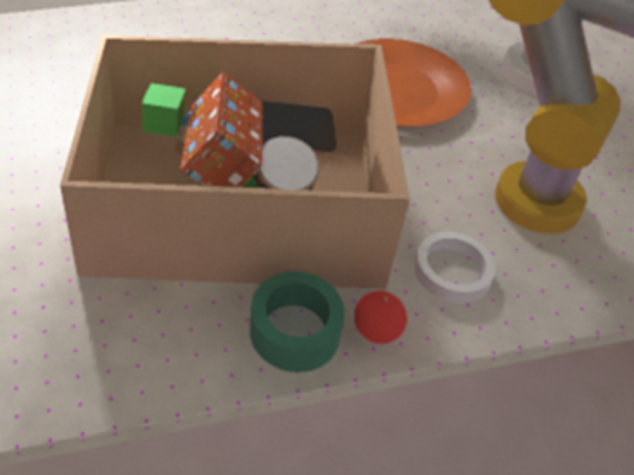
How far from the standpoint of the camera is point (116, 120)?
114.3 centimetres

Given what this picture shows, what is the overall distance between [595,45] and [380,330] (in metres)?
0.81

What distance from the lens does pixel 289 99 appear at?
44.46 inches

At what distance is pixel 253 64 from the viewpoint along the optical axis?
1.08m

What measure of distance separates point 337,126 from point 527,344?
421mm

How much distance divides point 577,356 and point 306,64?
1.05 m

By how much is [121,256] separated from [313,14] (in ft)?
2.27

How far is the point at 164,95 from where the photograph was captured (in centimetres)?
99.0

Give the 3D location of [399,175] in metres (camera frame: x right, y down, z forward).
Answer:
(0.097, -0.073, 0.902)

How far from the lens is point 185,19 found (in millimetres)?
1360

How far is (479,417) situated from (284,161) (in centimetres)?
90.1

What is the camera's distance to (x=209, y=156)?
877 millimetres

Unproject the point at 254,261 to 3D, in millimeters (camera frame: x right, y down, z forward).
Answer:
(-78, 30, 955)

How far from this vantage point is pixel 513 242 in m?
1.08

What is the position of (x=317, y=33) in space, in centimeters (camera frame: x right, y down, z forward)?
(0.2, -37.3, 136.7)

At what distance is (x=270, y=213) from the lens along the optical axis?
0.89 m

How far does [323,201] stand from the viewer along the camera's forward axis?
0.88m
